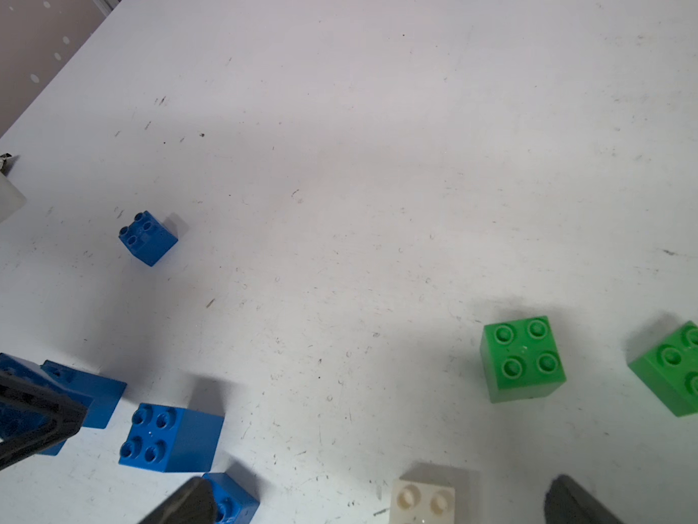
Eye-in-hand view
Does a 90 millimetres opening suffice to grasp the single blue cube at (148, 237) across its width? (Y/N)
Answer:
Y.
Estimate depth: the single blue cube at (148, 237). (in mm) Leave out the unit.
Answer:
284
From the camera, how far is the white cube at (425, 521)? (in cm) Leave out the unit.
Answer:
16.4
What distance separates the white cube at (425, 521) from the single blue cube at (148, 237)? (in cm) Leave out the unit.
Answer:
28.7
